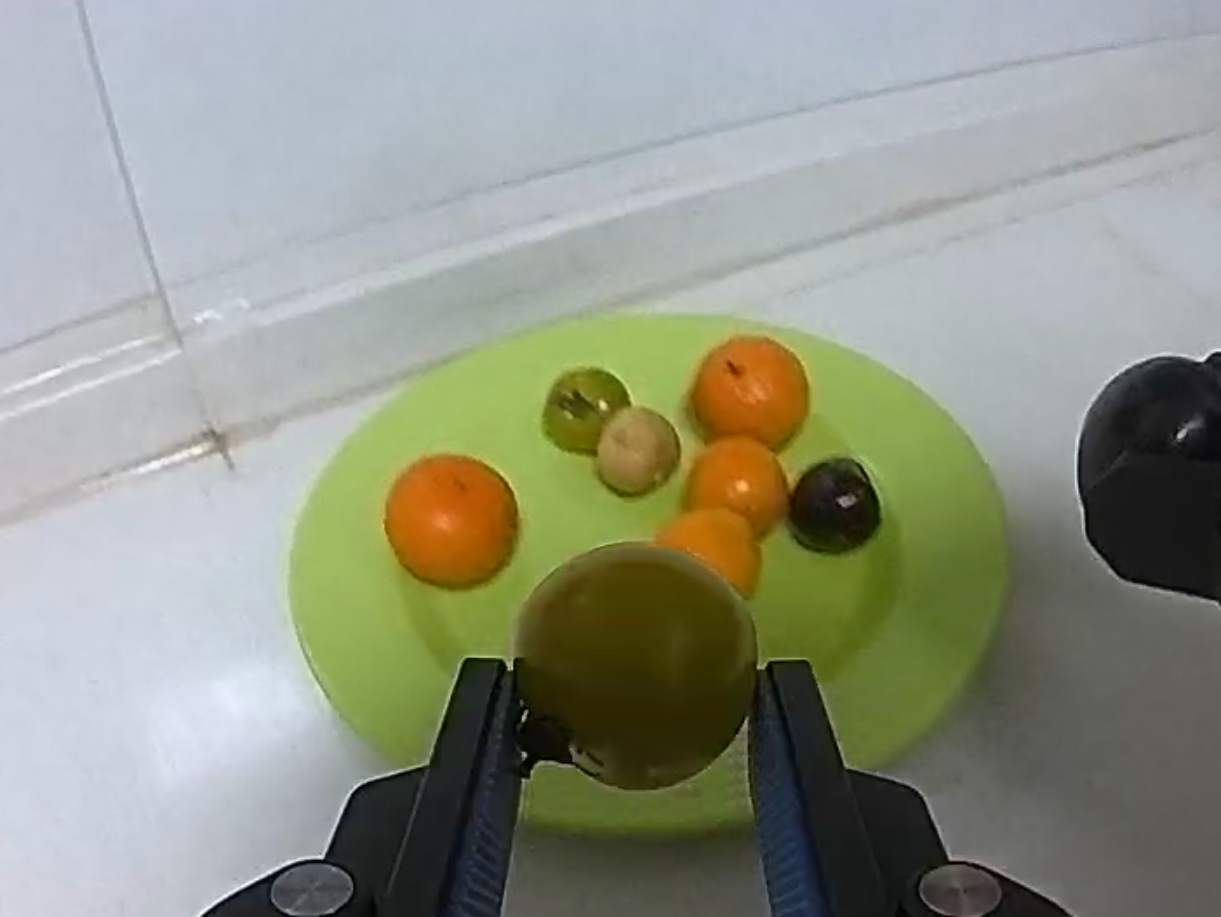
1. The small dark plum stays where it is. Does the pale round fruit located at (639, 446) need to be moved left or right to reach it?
right
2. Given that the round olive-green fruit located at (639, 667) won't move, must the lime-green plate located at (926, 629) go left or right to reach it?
left
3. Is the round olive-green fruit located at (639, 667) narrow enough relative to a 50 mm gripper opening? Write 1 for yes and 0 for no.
1
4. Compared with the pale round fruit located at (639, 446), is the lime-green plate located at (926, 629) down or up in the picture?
down
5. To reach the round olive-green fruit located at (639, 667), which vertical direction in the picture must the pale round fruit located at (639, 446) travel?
down
